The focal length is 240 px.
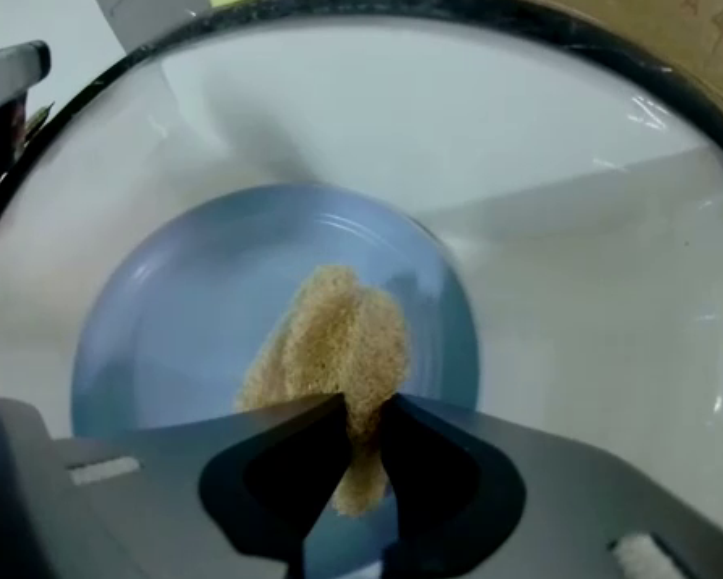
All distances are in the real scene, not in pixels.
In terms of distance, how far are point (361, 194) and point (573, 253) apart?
14.8 cm

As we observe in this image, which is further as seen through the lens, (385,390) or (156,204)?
(156,204)

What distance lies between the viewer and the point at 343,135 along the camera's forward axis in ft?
0.47

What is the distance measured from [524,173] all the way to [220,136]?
250 millimetres

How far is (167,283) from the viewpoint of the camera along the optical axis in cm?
16.6

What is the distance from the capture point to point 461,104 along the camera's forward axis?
0.10m

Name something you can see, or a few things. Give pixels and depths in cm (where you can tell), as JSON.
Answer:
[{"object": "plate", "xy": [170, 335], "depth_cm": 16.0}, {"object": "sponge", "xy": [329, 342]}]

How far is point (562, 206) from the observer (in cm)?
10.7

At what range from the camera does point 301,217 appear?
186mm

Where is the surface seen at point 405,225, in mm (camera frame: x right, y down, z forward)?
(30, -44, 164)

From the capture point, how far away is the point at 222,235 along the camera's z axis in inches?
6.97

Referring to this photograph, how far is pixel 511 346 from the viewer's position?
0.13 meters

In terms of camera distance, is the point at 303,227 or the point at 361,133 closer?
the point at 361,133

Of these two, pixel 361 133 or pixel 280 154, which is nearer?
pixel 361 133

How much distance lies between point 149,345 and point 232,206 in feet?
0.42

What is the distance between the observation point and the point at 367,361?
9.9cm

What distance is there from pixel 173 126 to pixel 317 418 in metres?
0.28

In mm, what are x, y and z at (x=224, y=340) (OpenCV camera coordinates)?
(-101, 38, 166)
